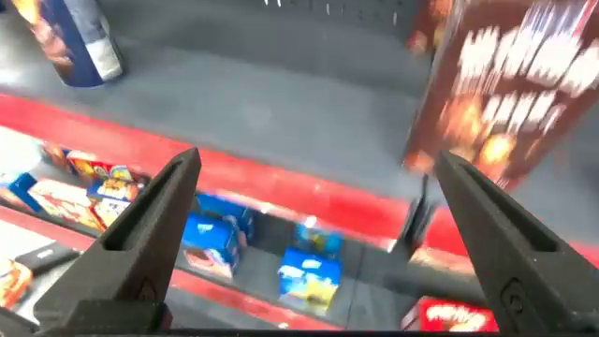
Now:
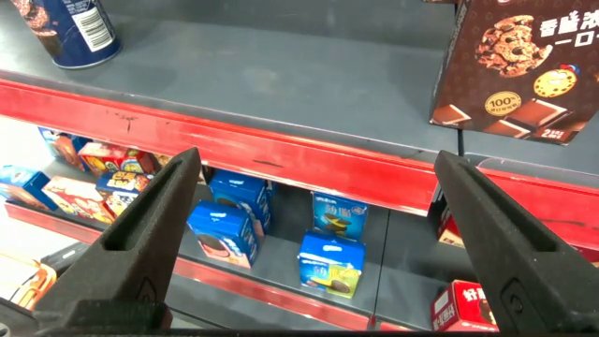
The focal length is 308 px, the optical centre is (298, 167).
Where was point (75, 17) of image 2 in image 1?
[88, 46]
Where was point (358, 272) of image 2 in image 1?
[335, 286]
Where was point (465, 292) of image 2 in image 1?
[432, 308]
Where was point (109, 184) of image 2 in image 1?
[99, 192]
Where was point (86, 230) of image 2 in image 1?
[69, 233]
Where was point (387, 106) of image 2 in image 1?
[365, 147]
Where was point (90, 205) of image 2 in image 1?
[77, 209]
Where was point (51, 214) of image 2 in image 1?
[34, 215]
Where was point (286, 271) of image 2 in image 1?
[266, 282]
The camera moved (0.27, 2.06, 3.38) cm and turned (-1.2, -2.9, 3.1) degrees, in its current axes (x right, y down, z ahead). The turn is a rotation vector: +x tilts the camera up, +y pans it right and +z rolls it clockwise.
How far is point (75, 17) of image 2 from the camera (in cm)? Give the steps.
Match in image 1: (88, 46)
Lens distortion: small
With the camera's turn undone = (88, 46) rotated by (1.2, 2.9, -3.1) degrees = (102, 53)
Disparity in y = 53 − 17 = 36 px
Pixels from centre = 53 − 167 = -114 px
Depth = (focal length × move down − pixels from centre × move ahead) / disparity = (308 × 2.06 − (-114) × 3.38) / 36 = (634.48 − (-385.32)) / 36 = 1019.8 / 36 = 28.3 cm
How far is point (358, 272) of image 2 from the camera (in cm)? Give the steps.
Match in image 1: (335, 286)
Lens distortion: small
With the camera's turn undone = (335, 286) rotated by (1.2, 2.9, -3.1) degrees = (357, 277)
Disparity in y = 277 − 272 = 5 px, too small to triangulate
Depth by eye ≈ 45.2 cm
